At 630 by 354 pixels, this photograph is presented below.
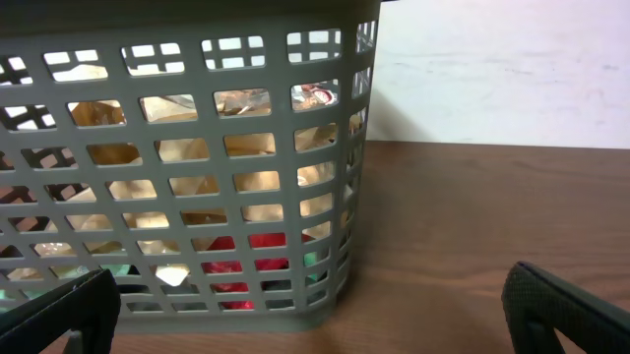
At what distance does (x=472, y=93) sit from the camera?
525 mm

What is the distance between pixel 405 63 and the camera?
1.728 feet

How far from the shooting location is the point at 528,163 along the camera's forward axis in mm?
494

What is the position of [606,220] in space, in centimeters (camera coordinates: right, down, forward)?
(34.2, 5.3, 36.7)

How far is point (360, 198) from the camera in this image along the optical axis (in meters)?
0.447

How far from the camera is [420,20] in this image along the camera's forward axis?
490 mm

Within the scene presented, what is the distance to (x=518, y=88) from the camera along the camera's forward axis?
0.504 m

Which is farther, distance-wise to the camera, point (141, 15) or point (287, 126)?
point (287, 126)

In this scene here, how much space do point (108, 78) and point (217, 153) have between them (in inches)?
2.24

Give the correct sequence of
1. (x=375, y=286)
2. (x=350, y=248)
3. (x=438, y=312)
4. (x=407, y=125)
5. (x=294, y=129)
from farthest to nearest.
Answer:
(x=407, y=125) → (x=375, y=286) → (x=438, y=312) → (x=350, y=248) → (x=294, y=129)

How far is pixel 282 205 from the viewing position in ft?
0.593

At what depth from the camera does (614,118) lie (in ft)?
1.612

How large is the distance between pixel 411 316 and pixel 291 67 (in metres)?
0.241

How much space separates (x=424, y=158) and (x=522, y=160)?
14.8 cm

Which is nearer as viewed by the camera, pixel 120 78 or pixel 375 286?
pixel 120 78

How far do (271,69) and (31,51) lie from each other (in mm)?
100

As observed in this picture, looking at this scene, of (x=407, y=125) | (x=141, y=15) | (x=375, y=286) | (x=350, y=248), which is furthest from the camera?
(x=407, y=125)

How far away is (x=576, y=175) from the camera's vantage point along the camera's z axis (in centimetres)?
45.4

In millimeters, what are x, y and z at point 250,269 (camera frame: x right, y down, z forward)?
(-41, 63, 211)

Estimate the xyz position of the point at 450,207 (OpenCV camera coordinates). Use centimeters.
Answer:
(17.8, 4.2, 41.1)

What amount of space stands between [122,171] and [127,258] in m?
0.069

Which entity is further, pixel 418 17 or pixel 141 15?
pixel 418 17

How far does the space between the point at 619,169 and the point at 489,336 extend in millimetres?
390
